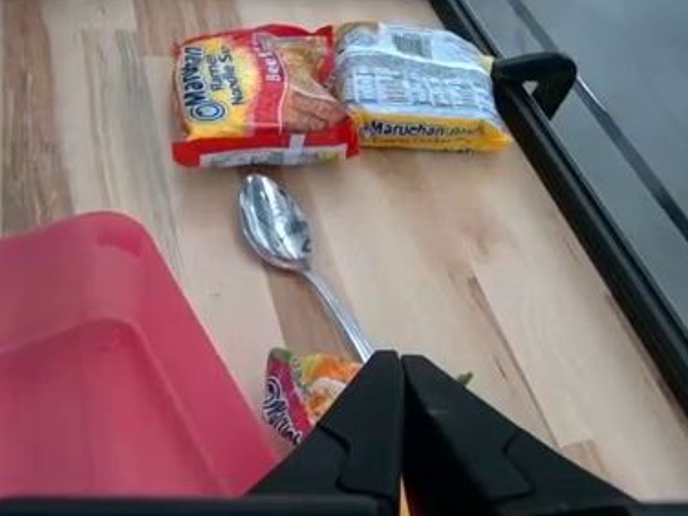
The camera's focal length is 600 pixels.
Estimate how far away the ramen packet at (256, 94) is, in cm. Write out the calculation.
Actual span ≈ 9.1 cm
Endpoints: (176, 97), (328, 93)
Span in the image = √((328 − 176)² + (97 − 93)²) = 152 px
Distance = focal length × actual span / span in the image = 600 × 9.1 / 152 = 35.9 cm
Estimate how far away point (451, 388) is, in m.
0.088
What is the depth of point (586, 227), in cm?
41.7
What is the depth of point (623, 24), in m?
2.741
